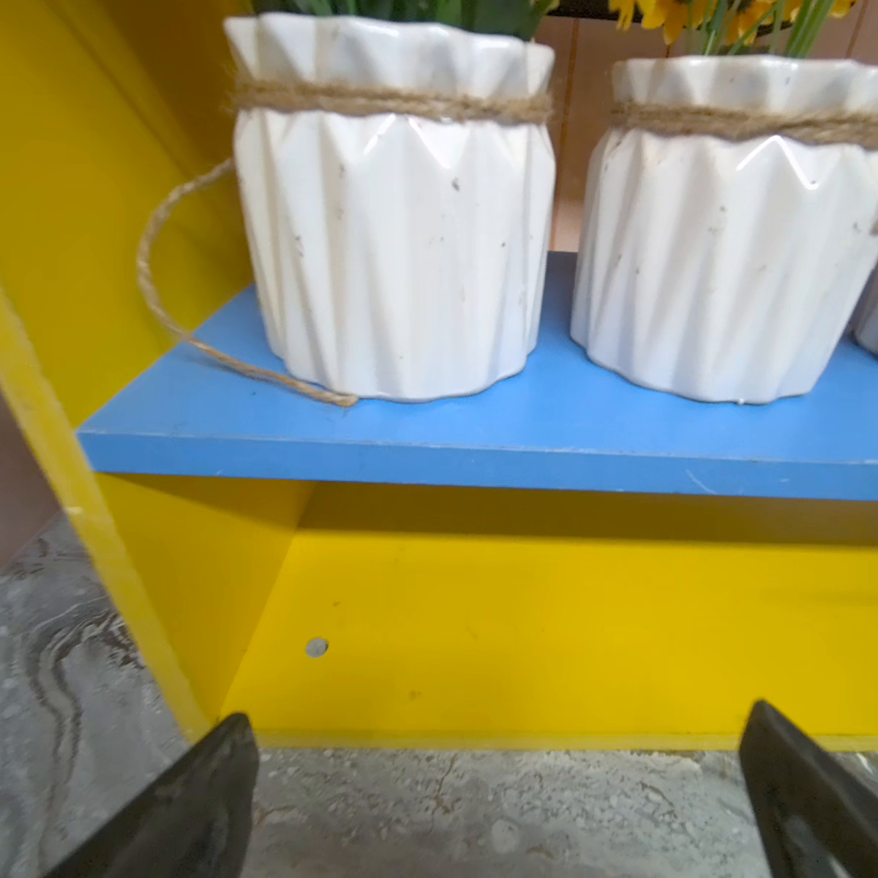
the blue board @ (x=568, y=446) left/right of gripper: Right.
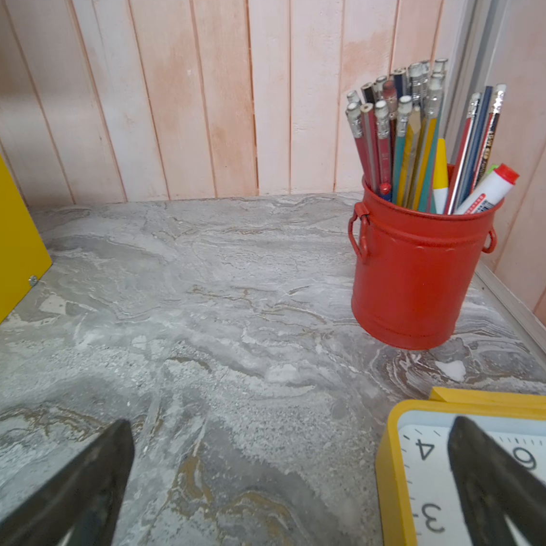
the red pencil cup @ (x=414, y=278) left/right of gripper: Right.
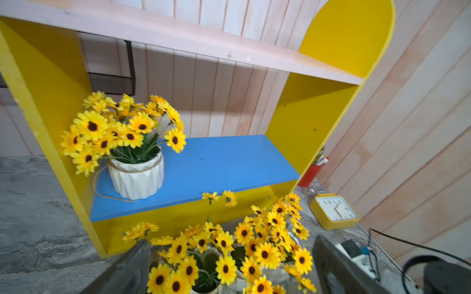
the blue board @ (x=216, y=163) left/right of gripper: Left.
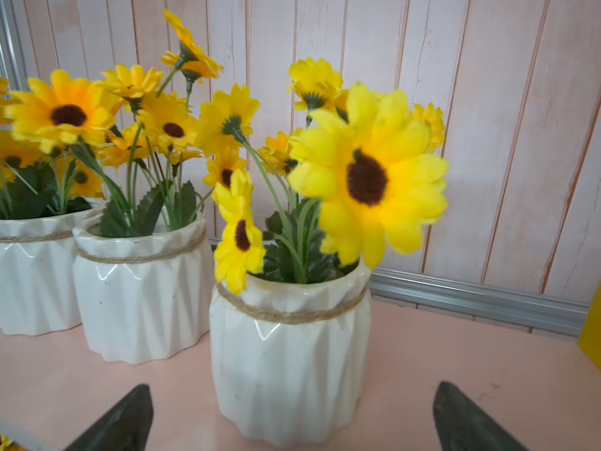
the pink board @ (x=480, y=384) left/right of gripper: Right.
